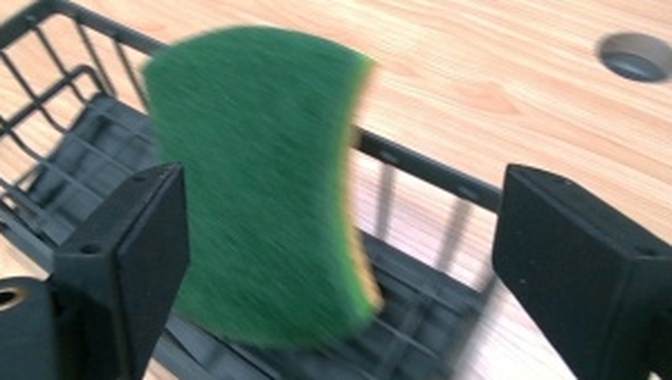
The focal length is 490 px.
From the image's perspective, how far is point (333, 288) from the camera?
0.489ft

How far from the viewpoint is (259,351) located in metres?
0.196

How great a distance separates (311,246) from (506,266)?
0.205 ft

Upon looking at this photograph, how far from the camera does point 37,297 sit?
0.062 meters

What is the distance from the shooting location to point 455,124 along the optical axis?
0.299 metres

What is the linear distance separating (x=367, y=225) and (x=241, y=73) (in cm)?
13.4

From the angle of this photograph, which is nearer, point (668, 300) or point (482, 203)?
point (668, 300)

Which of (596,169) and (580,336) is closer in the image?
(580,336)

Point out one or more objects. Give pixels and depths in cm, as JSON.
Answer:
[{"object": "sponge", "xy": [266, 178], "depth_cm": 14.8}]

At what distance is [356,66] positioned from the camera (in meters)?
0.145

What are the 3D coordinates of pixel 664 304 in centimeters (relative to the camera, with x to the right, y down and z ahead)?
(4.6, 1.6, 7.2)

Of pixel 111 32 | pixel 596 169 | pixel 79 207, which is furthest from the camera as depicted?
pixel 596 169

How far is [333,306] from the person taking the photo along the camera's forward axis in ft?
0.493

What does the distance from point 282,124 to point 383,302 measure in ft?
0.308

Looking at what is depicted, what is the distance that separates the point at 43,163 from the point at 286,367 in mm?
153

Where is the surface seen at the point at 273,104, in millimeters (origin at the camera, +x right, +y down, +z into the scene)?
(-19, -26, 145)

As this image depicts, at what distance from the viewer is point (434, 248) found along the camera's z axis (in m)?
0.253

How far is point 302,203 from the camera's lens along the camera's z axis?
0.147 meters
